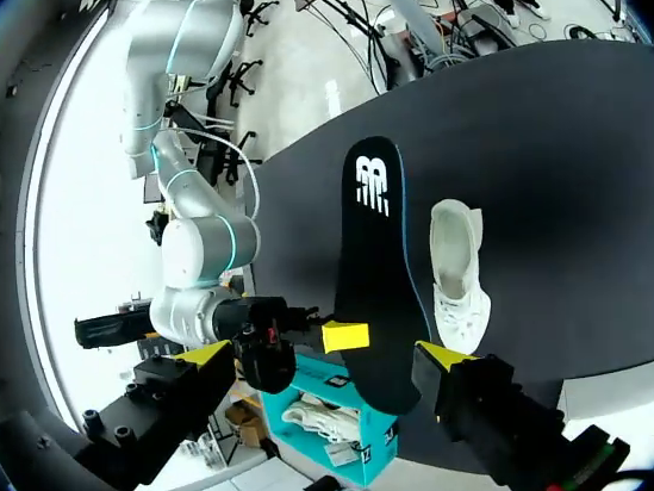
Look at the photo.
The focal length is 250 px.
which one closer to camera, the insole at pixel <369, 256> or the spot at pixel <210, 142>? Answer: insole at pixel <369, 256>
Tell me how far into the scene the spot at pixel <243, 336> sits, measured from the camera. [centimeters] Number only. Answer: 23
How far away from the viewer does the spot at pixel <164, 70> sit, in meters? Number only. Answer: 0.25
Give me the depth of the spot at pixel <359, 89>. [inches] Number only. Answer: 59
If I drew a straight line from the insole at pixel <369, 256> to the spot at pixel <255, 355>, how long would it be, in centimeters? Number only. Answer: 16
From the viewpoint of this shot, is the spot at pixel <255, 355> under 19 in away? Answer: Yes.
